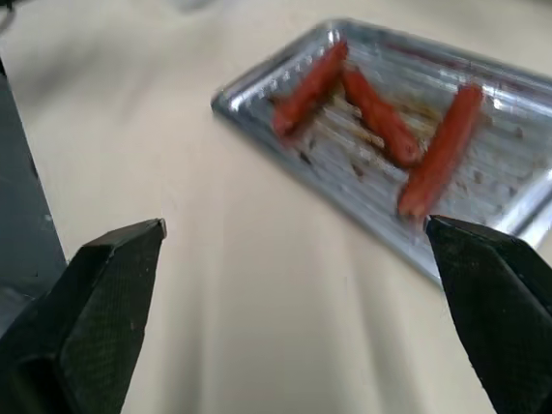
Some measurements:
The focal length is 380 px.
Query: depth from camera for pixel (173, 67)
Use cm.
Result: 36.9
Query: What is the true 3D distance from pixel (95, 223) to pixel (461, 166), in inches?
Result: 9.5
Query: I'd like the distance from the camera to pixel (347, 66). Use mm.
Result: 289
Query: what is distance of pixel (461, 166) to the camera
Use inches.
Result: 8.3
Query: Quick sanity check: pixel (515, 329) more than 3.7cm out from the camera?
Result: yes
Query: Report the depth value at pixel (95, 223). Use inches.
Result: 10.5
